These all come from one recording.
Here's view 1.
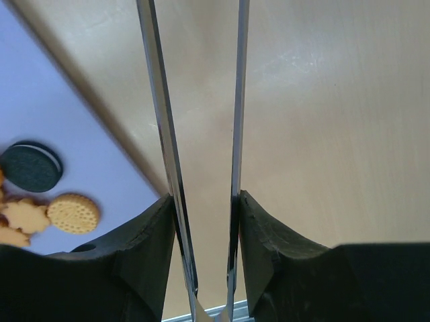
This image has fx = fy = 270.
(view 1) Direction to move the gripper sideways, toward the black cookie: left.
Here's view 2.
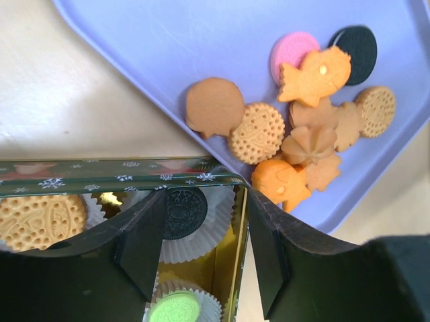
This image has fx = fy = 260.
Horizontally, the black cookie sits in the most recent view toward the right.
